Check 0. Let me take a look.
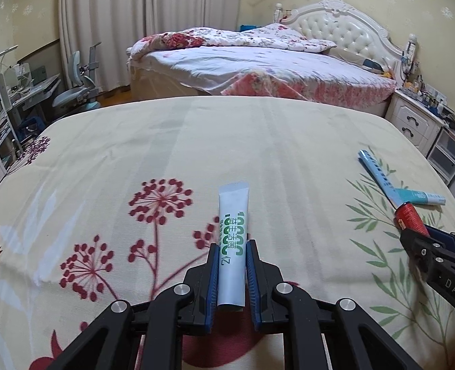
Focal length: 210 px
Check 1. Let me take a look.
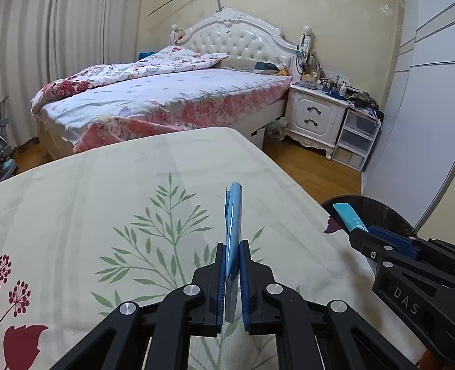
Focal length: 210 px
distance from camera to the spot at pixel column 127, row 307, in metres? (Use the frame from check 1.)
0.06m or so.

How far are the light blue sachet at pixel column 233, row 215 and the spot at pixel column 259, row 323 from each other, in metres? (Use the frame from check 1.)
approx 0.07m

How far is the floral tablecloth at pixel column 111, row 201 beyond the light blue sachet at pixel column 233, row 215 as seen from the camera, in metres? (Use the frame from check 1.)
Around 0.10m, I think.

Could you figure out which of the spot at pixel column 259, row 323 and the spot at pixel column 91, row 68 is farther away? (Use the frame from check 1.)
The more distant is the spot at pixel column 91, row 68.

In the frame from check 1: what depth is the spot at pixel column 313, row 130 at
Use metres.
The camera is 1.67m from the spot at pixel column 313, row 130.

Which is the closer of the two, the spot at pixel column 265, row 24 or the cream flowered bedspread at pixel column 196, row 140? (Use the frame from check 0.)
Should be the cream flowered bedspread at pixel column 196, row 140.

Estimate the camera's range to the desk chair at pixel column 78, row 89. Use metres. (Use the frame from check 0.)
Looks like 1.47m.

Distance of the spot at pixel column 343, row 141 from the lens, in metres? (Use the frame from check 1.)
Roughly 1.61m from the viewpoint.

